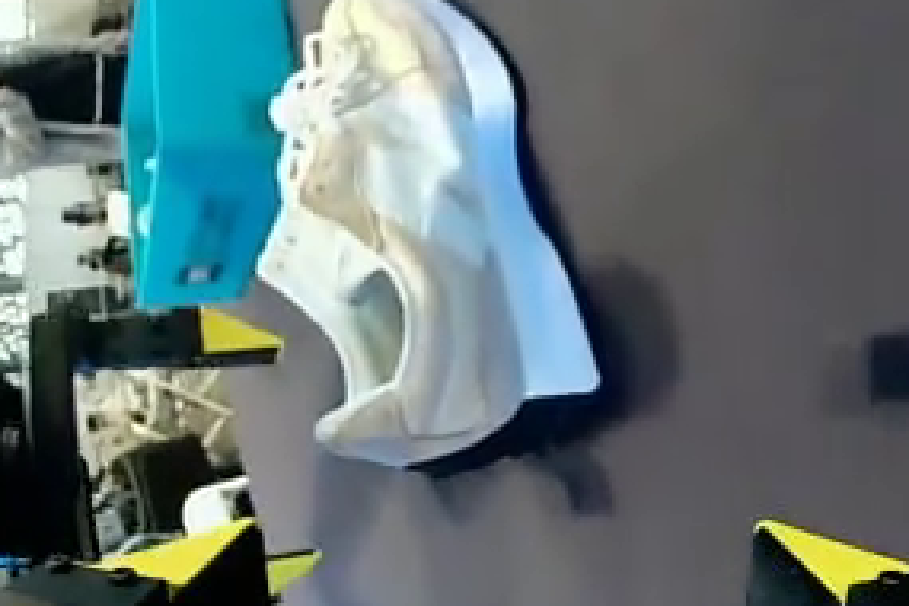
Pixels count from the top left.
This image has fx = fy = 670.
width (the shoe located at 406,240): 13.8 cm
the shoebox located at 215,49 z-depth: 55.2 cm
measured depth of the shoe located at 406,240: 27.6 cm
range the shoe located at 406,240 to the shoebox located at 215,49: 41.3 cm
